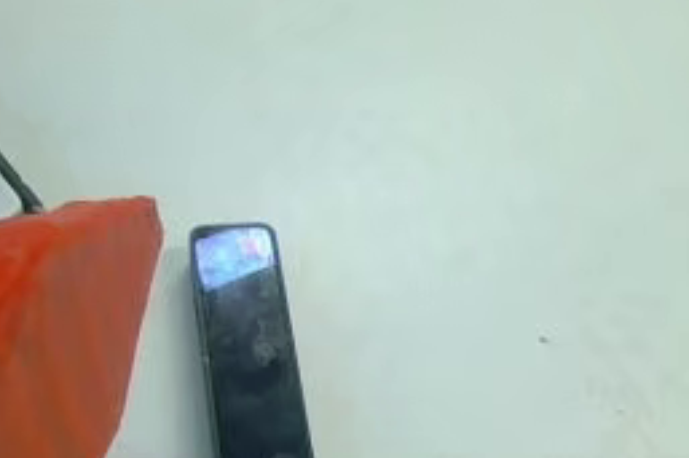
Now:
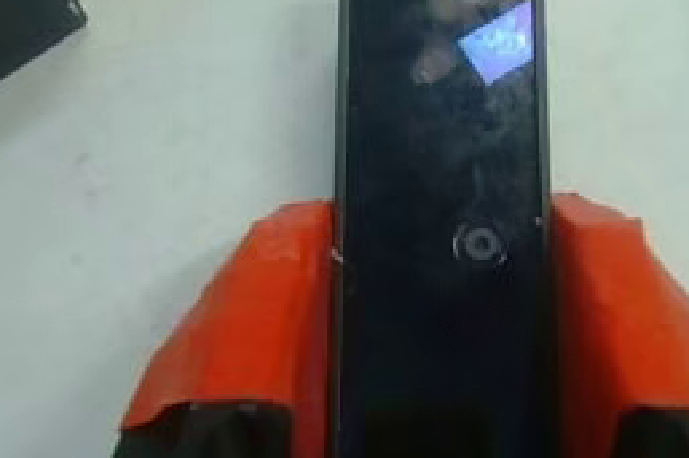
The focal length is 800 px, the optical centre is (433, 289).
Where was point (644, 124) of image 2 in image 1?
[309, 310]
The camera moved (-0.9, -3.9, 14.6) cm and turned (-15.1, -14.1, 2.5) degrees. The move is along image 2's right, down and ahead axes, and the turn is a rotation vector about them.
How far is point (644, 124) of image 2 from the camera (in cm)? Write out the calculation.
Match in image 1: (309, 310)
Lens distortion: small
Without the rotation = (309, 310) rotated by (15.1, 14.1, -2.5) degrees = (504, 96)
Parallax in x = 504 − 644 = -140 px
Pixels from centre = 504 − 433 = 71 px
Depth = (focal length × move right − pixels from centre × move ahead) / parallax = (800 × (-0.9) − 71 × 14.6) / (-140) = (-720 − 1036.6) / (-140) = -1756.6 / (-140) = 12.5 cm
